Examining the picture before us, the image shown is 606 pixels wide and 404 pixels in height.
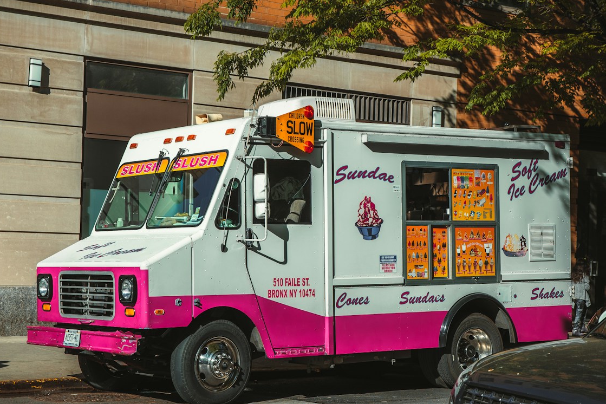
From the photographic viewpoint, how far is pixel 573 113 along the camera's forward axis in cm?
2188

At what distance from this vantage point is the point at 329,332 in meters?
10.1

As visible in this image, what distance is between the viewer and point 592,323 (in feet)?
19.5

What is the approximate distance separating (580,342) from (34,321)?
11574 millimetres

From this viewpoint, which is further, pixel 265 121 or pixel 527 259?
pixel 527 259

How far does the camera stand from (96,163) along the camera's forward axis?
52.0ft

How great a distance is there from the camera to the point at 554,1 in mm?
14511

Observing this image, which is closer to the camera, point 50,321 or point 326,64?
point 50,321

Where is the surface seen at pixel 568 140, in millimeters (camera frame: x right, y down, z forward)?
(3433, -796, 12312)

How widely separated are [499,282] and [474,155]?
1560 mm

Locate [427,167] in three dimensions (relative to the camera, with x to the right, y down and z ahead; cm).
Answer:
(143, -40, 1091)

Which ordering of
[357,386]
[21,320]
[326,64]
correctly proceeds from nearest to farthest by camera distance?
[357,386] → [21,320] → [326,64]

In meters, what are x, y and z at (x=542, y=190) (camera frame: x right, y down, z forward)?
(2.99, -0.14, 11.87)

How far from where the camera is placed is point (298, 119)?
32.2 ft

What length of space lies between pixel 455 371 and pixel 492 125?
1085 cm

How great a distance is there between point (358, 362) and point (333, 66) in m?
8.90

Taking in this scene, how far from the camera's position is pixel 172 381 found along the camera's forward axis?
9.53 meters

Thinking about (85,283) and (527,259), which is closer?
(85,283)

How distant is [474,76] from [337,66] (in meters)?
3.69

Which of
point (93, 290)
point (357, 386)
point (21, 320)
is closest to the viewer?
point (93, 290)

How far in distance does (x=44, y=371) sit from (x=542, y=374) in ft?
27.1

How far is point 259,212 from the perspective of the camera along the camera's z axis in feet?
31.5

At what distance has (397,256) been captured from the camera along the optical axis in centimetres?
1060
